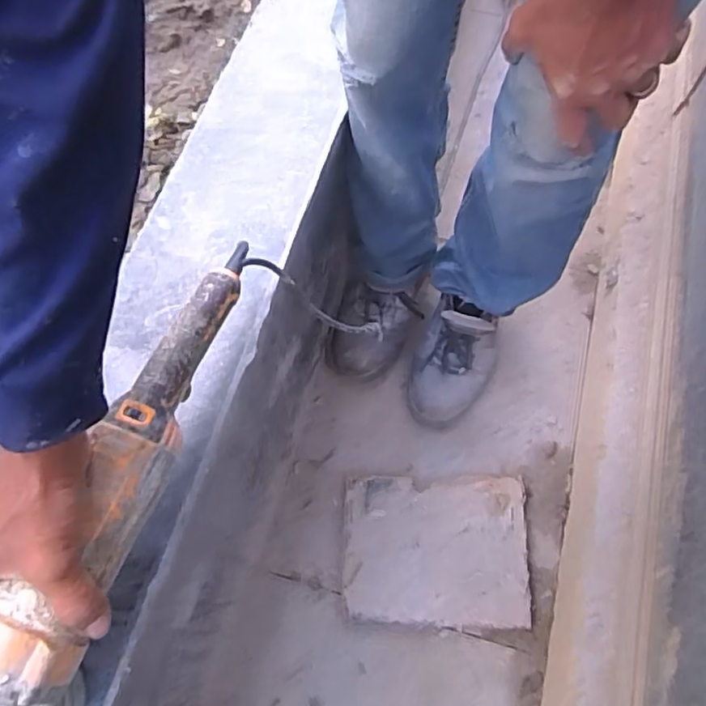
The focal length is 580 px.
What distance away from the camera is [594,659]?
662mm

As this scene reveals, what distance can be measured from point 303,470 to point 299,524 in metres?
0.076

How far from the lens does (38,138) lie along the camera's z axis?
25.0 centimetres

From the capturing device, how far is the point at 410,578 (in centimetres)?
76.7

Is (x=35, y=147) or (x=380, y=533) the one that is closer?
(x=35, y=147)

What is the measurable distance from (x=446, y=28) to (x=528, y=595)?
26.17 inches

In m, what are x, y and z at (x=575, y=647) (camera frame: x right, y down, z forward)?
(0.265, 0.351, 0.695)

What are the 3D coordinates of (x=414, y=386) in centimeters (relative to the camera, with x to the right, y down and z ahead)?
(9.3, 5.0, 87.1)

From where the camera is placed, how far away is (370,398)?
0.905 m

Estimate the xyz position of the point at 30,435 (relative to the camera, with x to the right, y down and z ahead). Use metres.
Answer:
(-0.180, 0.046, 0.324)

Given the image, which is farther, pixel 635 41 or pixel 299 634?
pixel 299 634

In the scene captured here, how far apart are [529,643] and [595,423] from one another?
307 millimetres

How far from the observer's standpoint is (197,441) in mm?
491

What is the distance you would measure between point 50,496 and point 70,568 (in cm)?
4.7

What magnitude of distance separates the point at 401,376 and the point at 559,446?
256mm

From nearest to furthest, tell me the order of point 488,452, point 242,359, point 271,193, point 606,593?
point 242,359, point 271,193, point 606,593, point 488,452

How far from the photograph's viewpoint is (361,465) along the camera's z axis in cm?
84.6

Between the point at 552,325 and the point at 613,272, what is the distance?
121 mm

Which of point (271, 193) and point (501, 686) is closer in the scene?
point (271, 193)

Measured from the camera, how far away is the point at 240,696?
0.737m

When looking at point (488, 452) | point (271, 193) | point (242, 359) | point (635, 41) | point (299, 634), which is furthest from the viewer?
point (488, 452)

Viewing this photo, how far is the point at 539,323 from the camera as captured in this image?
0.949 metres

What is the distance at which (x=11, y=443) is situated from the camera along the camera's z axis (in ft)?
1.067
